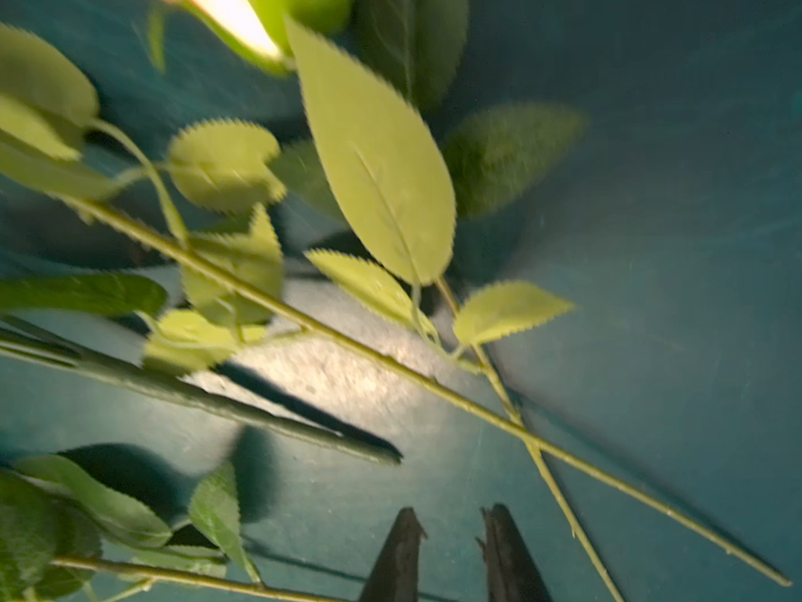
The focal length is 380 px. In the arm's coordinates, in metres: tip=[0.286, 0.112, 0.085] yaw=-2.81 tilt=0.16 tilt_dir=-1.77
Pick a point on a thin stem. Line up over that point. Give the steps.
Thin stem: pixel (123, 224)
Where the gripper would land: (443, 387)
Error right in the image ≈ -0.103 m
Error up in the image ≈ 0.066 m
Image right, in the arm's axes = (cos(yaw), sin(yaw)) = (cos(-2.81), sin(-2.81)) = (-0.946, -0.326)
Image up, in the arm's axes = (-sin(yaw), cos(yaw)) = (0.326, -0.946)
Move = error right · image right + error up · image up = -0.103 · (-0.946, -0.326) + 0.066 · (0.326, -0.946) = (0.119, -0.029) m
Goal = tip + move = (0.286, 0.112) + (0.119, -0.029) = (0.405, 0.083) m
Length of the move = √(0.119² + (-0.029)²) = 0.122 m
Already lined up (within 0.02 m)? 0.122 ≥ 0.02, so no
